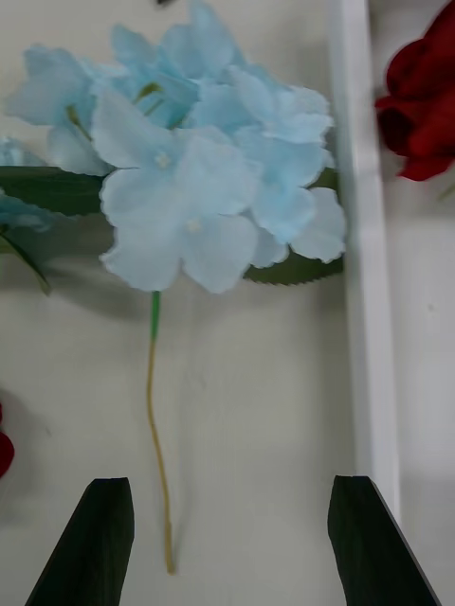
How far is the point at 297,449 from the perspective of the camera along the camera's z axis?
22.2 cm

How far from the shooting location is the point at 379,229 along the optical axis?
17.8 cm

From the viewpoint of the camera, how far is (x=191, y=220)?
0.140 metres

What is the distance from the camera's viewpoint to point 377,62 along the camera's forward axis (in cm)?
21.0

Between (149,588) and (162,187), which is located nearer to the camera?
(162,187)

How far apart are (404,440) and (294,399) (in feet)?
0.210

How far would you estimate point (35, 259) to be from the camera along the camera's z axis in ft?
0.832

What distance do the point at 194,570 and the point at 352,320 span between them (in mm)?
186

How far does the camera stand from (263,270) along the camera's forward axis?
223 millimetres

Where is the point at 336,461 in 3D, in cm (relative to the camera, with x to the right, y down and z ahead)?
(6.7, 9.3, 21.8)

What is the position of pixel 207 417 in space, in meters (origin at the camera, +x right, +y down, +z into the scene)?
(-0.010, 0.070, 0.232)

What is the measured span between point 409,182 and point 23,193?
20.1cm

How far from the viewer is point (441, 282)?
7.91 inches

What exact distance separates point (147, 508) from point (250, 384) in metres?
0.107

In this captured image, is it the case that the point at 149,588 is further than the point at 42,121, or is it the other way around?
the point at 149,588

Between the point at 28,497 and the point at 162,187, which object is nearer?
the point at 162,187

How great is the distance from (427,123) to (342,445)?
0.565 feet

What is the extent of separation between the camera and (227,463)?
23.0 cm

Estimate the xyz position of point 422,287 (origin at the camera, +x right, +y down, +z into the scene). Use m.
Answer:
(0.109, -0.009, 0.203)

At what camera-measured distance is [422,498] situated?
0.207 meters

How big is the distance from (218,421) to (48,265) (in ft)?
0.504
